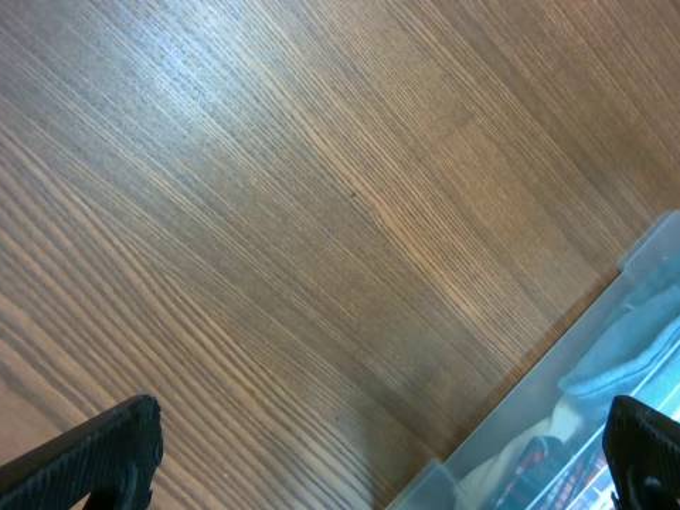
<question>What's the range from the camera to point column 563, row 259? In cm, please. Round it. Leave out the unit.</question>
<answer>33</answer>
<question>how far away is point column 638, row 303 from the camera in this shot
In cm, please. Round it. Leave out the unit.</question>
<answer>29</answer>
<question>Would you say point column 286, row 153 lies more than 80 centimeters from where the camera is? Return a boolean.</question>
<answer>false</answer>
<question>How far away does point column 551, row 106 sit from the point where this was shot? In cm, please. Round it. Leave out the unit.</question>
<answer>32</answer>
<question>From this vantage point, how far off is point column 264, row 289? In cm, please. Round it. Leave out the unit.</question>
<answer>31</answer>
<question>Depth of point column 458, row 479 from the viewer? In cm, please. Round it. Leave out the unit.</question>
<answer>32</answer>
